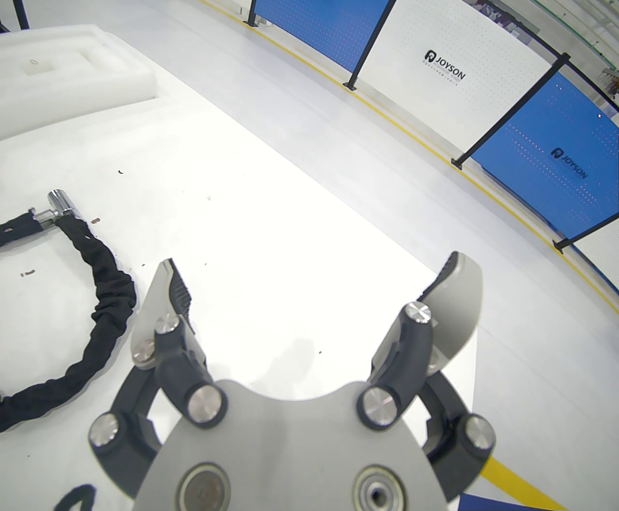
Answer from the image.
The depth of the point at <278, 25> exceeds that of the point at <253, 346> by 2.20 m.
From where the picture was taken, the point at <402, 81> is about 2.19 m away.
For the point at <275, 28> versus the point at <297, 269>, the deeper object is the point at <275, 28>.
The z-distance from the camera to the point at <124, 80> is 0.34 m.
Relative to the camera, the point at <338, 32> sits at a depth of 2.21 m.
